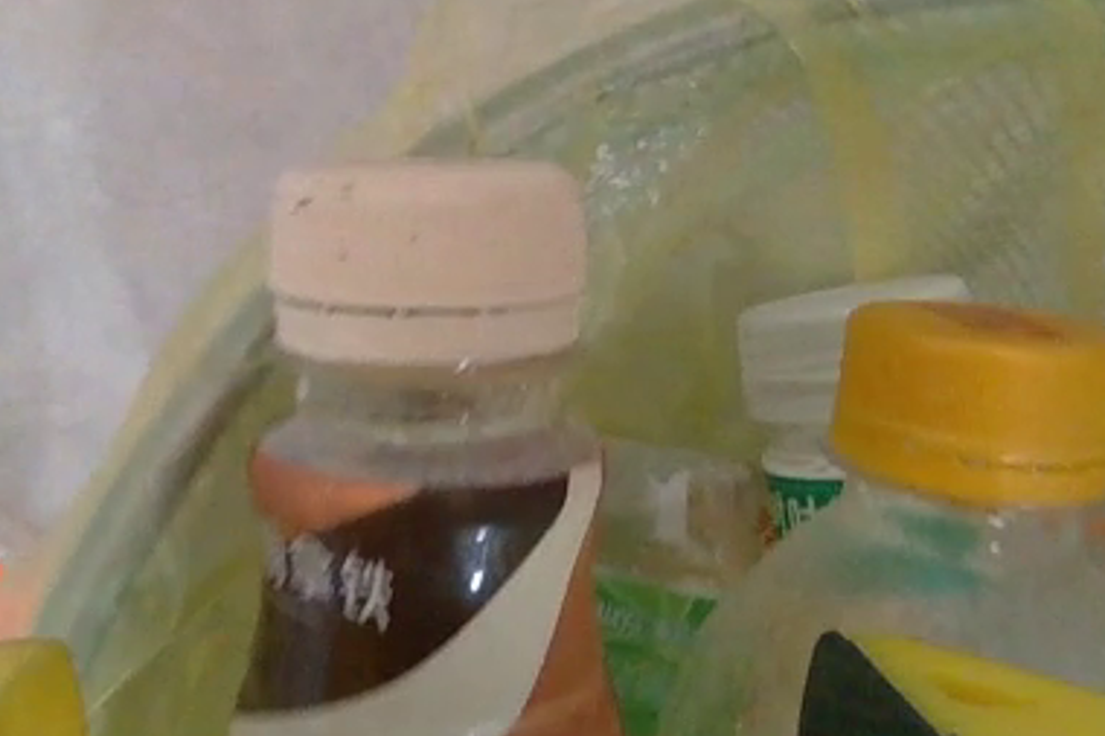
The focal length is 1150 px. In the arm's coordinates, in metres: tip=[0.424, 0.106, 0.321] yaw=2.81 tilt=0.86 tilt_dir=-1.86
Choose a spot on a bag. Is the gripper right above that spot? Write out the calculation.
Bag: pixel (905, 1)
Going straight down, the gripper lands at: (450, 702)
Offset right in the image ≈ 0.056 m
Offset up in the image ≈ 0.078 m
Image right, in the arm's axes = (cos(yaw), sin(yaw)) = (cos(2.81), sin(2.81)) = (-0.946, 0.326)
Image up, in the arm's axes = (-sin(yaw), cos(yaw)) = (-0.326, -0.946)
Move = offset right · image right + offset up · image up = 0.056 · (-0.946, 0.326) + 0.078 · (-0.326, -0.946) = (-0.078, -0.056) m
New position = tip + move = (0.424, 0.106) + (-0.078, -0.056) = (0.346, 0.050) m
Distance to move = √((-0.078)² + (-0.056)²) = 0.096 m
Lined up (within 0.02 m)? 0.096 ≥ 0.02, so no
